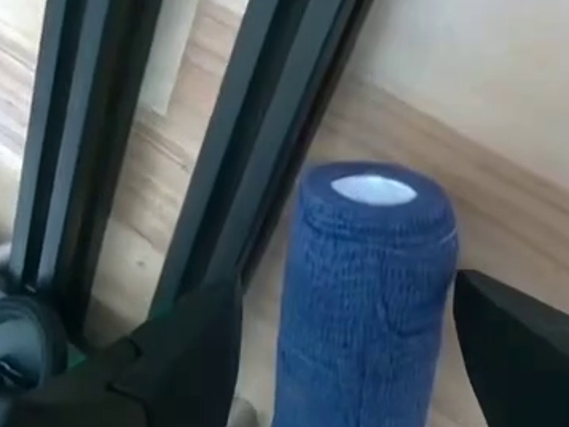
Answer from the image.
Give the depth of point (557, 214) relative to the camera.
11.3cm
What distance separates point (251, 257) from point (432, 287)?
5.8cm
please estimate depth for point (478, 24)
10.9cm
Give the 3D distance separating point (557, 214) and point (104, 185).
13.0cm
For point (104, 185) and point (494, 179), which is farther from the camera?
point (104, 185)
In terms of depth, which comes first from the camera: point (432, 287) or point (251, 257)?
point (432, 287)
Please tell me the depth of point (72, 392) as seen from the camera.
6.0cm
